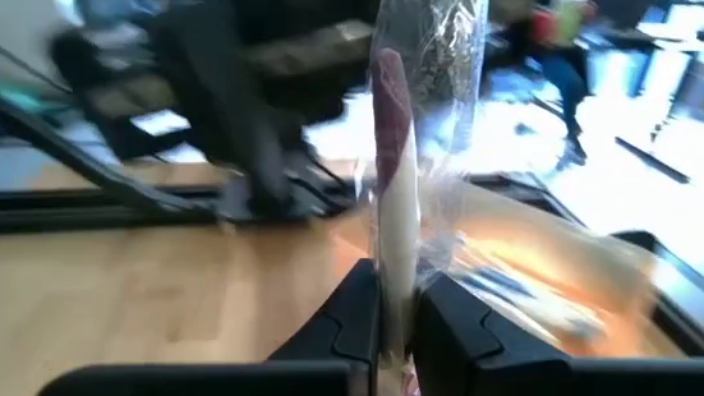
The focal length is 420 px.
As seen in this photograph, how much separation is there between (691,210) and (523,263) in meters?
2.682

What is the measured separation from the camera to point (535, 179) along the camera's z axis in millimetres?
601

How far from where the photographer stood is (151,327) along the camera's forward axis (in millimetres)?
367

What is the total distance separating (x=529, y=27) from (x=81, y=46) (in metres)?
0.183

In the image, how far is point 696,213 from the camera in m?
2.363

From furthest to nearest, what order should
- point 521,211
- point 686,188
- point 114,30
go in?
point 686,188
point 521,211
point 114,30

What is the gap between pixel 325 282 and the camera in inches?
16.72

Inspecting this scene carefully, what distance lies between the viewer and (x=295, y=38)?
0.162m

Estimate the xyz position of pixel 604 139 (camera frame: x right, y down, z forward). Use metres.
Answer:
(2.107, -0.483, 3.393)

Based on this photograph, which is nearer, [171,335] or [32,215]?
[171,335]

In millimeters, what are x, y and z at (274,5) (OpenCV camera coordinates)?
(-30, -73, 157)

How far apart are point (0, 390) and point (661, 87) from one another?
15.424 ft

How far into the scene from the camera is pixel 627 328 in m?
0.344

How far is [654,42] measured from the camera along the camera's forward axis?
2396 mm

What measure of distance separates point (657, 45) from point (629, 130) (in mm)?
1248

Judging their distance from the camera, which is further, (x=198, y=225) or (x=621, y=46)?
(x=621, y=46)

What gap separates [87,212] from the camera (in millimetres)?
498

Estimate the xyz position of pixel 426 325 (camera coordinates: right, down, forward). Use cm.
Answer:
(1.4, 2.4, 7.7)

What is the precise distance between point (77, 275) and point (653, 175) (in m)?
3.383

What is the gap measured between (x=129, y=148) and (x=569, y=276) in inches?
16.57

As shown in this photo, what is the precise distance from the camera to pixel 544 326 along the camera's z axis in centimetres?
35.2

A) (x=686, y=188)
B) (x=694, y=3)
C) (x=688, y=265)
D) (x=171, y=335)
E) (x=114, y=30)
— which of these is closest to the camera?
(x=114, y=30)
